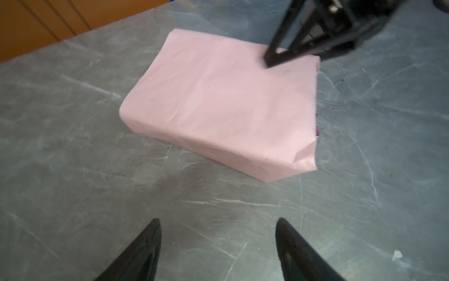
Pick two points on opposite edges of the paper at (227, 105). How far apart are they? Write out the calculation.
True size ≈ 20.7 cm
Edge pixels: (134, 86), (315, 124)
Size in pixels = sqrt((315 - 134)^2 + (124 - 86)^2) = 185 px
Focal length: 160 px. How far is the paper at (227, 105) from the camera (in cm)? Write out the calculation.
Depth = focal length * true size / size in pixels = 160 * 20.7 / 185 = 17.9 cm
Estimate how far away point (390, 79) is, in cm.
26.8
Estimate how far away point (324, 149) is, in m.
0.227
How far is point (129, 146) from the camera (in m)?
0.247
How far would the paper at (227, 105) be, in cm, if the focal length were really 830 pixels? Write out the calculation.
Depth = focal length * true size / size in pixels = 830 * 20.7 / 185 = 92.9 cm
